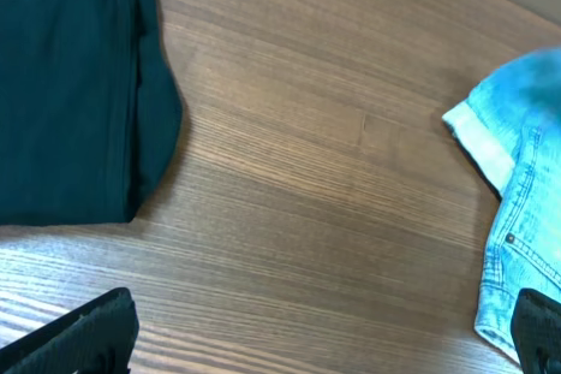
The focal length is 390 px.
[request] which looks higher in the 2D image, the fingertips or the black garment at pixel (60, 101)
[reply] The black garment at pixel (60, 101).
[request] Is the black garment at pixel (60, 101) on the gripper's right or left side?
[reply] Left.
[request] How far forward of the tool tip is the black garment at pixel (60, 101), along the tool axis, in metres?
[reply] Approximately 0.16m.
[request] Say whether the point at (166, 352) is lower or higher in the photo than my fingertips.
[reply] Lower.
